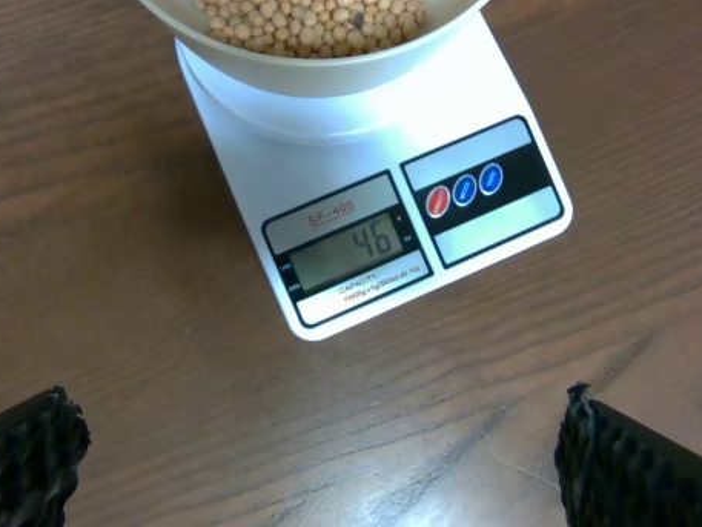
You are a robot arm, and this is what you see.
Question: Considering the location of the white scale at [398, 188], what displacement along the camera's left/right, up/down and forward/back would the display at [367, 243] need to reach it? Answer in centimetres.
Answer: Right: 1.5 cm, up: 2.7 cm, forward: 0.2 cm

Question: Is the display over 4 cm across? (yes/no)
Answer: No

